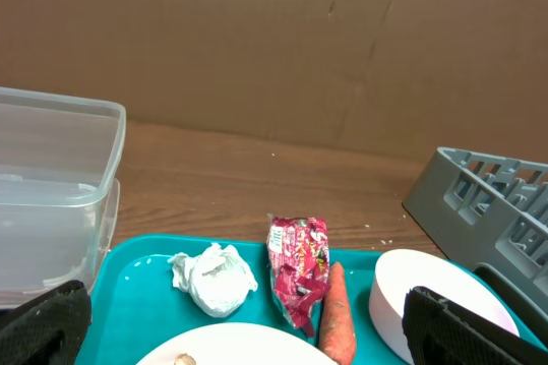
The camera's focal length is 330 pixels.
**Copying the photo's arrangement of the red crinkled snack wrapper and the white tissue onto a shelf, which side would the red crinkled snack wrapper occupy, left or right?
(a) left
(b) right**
(b) right

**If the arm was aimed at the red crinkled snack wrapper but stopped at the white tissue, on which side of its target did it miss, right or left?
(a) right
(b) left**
(b) left

